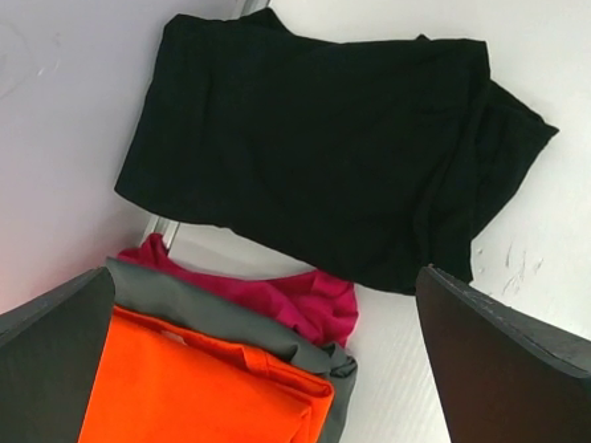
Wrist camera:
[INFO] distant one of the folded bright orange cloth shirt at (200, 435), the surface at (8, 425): The folded bright orange cloth shirt at (200, 435)
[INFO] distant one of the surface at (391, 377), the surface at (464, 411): The surface at (391, 377)
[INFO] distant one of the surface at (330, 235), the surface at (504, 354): The surface at (330, 235)
